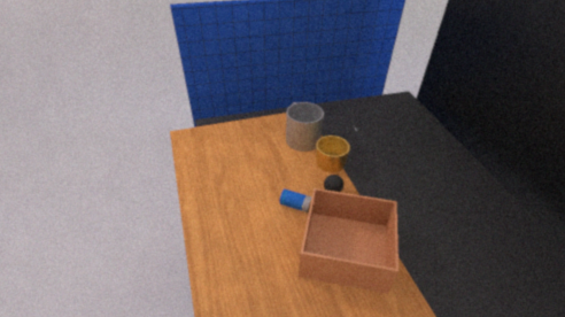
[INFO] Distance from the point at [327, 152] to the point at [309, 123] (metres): 0.089
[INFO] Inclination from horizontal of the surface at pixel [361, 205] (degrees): 90
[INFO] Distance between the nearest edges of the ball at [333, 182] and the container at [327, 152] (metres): 0.034
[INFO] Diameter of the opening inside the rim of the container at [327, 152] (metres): 0.068
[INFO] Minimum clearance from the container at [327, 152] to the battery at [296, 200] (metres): 0.104
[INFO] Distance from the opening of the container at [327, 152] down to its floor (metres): 0.043
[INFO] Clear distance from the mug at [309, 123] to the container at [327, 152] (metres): 0.022
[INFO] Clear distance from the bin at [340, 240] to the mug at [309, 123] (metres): 0.191
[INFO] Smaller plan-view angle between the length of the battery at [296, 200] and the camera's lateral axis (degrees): 22
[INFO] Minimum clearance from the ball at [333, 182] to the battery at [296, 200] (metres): 0.039
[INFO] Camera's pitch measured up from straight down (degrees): 49
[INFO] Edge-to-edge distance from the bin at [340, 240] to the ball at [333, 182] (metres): 0.048
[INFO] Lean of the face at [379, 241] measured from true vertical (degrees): 87
